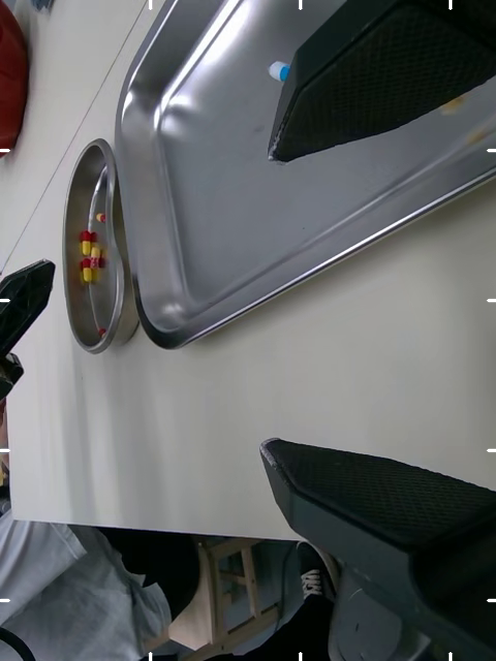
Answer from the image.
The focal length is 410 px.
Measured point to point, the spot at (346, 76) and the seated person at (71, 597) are one thousand thirty millimetres apart.
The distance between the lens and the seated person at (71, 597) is eight hundred seventeen millimetres.
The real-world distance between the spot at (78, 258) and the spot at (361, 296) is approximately three hundred one millimetres.
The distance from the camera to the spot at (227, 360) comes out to two hundred thirty-two millimetres.
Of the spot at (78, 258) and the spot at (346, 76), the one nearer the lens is the spot at (346, 76).
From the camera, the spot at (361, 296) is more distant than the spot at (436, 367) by twenty-four millimetres.
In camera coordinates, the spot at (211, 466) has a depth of two hundred forty-three millimetres.
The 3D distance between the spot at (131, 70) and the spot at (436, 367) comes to two hundred eighty millimetres.
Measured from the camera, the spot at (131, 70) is two hundred seventy-nine millimetres away.
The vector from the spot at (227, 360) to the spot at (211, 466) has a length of sixty-seven millimetres.
